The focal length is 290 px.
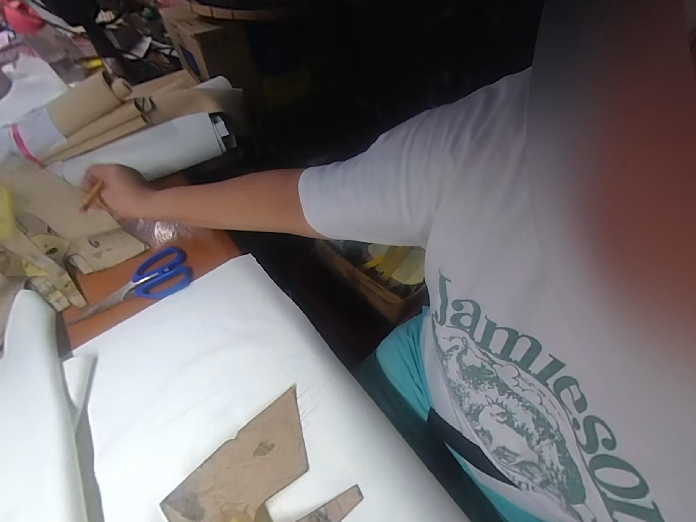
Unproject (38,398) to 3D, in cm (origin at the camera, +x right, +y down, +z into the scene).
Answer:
(-36.5, 16.3, 34.6)

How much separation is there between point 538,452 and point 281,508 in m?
0.248

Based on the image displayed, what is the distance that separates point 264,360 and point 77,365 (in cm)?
23.2

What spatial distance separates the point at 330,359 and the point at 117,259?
37.3 centimetres

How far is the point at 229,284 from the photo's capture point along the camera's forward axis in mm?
440

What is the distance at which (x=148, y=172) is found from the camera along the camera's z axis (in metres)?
0.526

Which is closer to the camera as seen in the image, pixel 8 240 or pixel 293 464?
pixel 293 464

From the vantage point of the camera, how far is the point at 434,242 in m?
0.267

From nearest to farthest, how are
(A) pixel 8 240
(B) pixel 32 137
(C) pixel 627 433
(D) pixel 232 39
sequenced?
(C) pixel 627 433
(A) pixel 8 240
(B) pixel 32 137
(D) pixel 232 39

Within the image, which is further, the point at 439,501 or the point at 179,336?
the point at 179,336

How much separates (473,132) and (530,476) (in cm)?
33.0

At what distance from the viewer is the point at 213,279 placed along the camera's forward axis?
17.47 inches

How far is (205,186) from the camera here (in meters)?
0.395

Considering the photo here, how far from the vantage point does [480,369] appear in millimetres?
272

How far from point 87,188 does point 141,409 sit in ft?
1.018

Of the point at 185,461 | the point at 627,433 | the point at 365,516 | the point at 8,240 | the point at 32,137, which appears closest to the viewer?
the point at 627,433

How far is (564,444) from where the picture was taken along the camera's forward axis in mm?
235

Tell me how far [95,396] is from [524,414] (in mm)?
477

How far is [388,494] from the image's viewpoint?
304 mm

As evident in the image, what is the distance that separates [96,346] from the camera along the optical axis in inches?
15.55

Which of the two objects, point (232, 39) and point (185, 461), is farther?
point (232, 39)

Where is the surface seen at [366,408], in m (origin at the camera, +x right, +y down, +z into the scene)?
(0.023, 0.180, 0.358)

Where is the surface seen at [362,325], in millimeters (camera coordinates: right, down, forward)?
(39, 175, 795)
